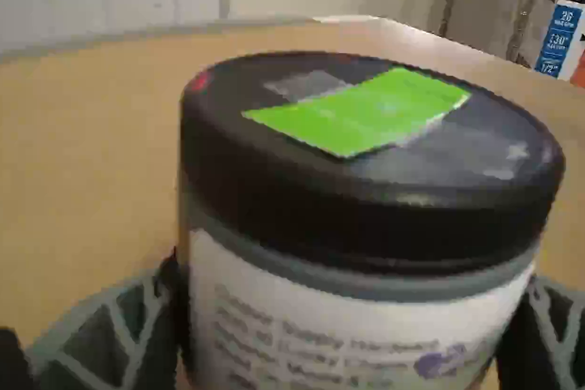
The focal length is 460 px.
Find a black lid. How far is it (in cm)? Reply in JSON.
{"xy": [453, 201], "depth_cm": 6.3}
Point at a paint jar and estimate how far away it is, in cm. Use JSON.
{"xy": [357, 285], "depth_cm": 6.6}
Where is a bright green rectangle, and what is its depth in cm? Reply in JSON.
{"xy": [386, 109], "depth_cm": 8.4}
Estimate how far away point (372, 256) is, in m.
0.064
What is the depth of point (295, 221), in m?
0.064
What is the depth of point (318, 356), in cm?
7.1
